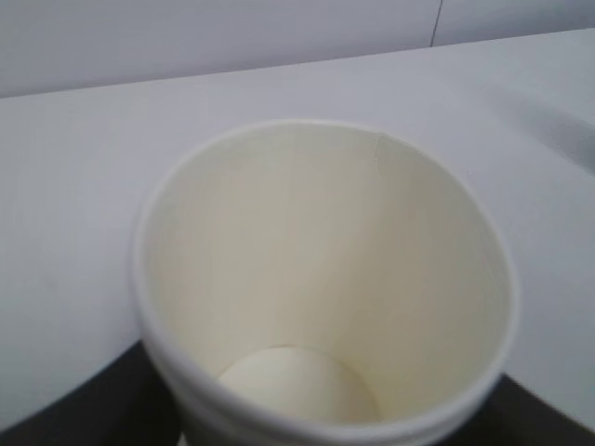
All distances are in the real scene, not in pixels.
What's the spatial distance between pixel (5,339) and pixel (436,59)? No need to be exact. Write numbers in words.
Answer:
sixteen inches
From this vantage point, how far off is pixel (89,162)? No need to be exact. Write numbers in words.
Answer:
nine inches
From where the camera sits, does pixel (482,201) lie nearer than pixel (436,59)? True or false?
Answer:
true
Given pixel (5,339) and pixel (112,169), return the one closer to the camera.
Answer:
pixel (5,339)
